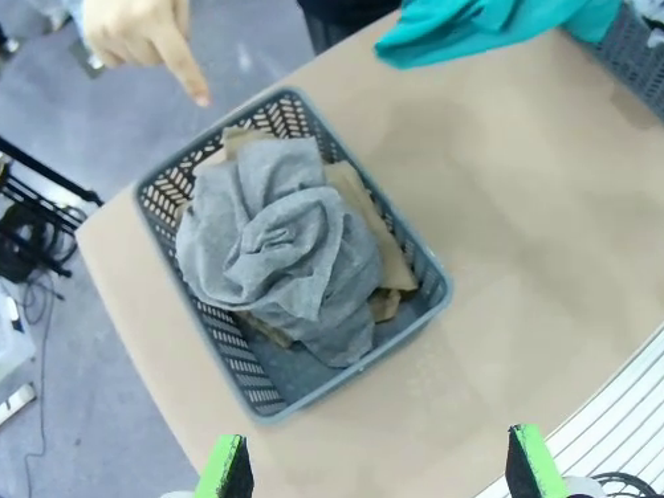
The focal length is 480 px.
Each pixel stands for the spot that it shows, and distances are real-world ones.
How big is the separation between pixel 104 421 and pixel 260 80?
54.02 inches

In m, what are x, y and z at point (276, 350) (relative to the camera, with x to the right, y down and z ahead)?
(-0.065, 0.118, 0.550)

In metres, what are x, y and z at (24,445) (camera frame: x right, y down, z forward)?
(-1.172, 0.732, 1.450)

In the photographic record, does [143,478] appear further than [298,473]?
Yes

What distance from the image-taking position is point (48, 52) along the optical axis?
206.9 centimetres

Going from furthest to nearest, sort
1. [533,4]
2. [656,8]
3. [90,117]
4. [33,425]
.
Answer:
[90,117] → [33,425] → [656,8] → [533,4]

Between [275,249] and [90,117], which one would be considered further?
[90,117]

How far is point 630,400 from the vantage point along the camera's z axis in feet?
1.949

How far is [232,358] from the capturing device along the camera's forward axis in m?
0.467

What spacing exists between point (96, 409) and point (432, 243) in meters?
1.416

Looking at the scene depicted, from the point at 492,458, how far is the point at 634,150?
0.452 meters

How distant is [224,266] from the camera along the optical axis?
1.428 feet

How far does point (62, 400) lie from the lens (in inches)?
58.69

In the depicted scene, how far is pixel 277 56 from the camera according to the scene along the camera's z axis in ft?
5.882

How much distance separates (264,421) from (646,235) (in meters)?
0.512

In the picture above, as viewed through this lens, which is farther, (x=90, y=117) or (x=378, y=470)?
(x=90, y=117)

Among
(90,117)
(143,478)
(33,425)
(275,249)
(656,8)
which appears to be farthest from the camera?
(90,117)

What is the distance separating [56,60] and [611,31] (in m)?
2.420

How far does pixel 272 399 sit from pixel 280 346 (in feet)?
0.239

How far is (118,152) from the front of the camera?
1773mm

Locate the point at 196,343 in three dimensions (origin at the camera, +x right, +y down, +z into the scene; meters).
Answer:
(-0.168, 0.117, 0.575)

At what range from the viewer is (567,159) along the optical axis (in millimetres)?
576

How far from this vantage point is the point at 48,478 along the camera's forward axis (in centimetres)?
140.2
